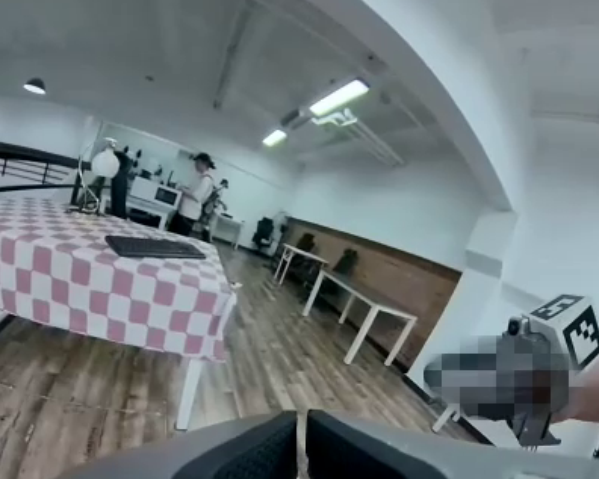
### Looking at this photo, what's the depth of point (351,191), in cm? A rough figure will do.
484 cm, roughly.

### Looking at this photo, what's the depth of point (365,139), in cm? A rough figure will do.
361 cm, roughly.

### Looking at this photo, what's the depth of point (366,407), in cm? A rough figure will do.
151 cm, roughly.

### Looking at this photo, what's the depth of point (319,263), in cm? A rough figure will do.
471 cm, roughly.

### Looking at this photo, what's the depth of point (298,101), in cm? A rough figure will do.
452 cm, roughly.

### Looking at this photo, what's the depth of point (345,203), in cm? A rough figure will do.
487 cm, roughly.

